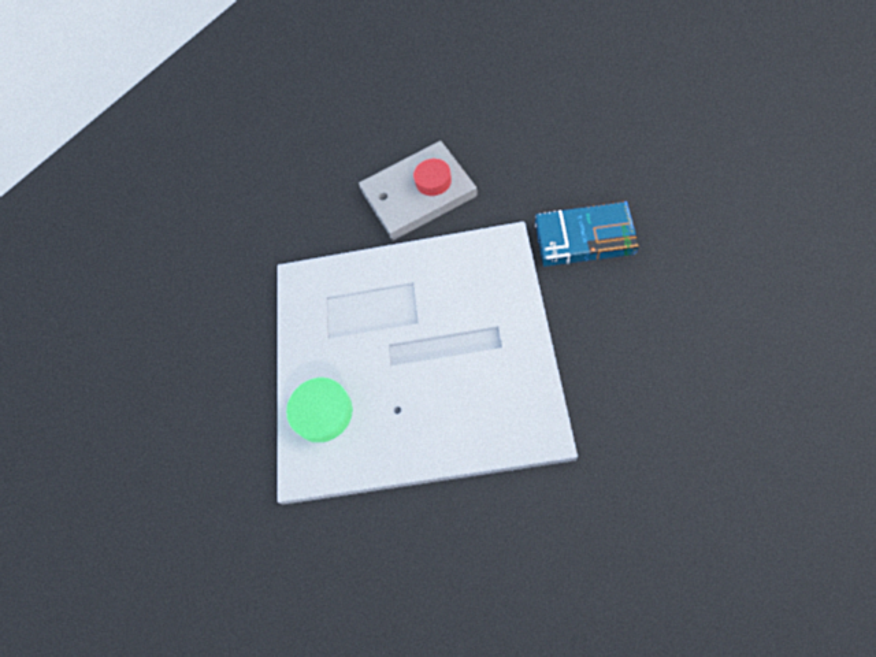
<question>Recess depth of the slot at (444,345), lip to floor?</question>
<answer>0.5 cm</answer>
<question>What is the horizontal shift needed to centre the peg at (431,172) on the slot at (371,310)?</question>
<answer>10.9 cm</answer>
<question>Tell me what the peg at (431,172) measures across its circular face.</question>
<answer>2.6 cm</answer>
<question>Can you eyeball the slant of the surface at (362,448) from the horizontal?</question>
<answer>0°</answer>
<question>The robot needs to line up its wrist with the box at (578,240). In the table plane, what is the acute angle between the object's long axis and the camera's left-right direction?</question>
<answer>4°</answer>
